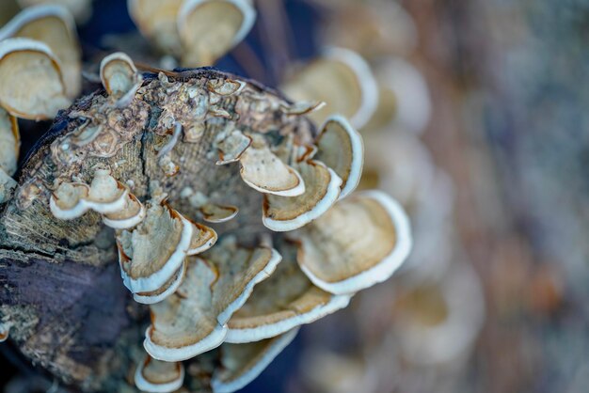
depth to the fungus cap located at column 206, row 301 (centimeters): 16
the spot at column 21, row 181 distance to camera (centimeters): 15
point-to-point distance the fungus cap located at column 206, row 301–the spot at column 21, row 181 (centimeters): 4
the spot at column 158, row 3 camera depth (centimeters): 18
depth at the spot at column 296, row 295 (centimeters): 17
